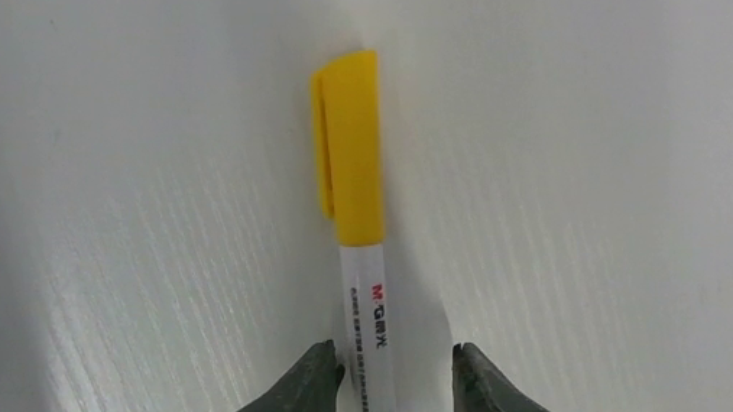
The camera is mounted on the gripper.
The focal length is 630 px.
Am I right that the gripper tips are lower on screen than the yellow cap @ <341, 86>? yes
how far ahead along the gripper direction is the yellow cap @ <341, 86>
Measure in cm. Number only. 3.7
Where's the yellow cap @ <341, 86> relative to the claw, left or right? left
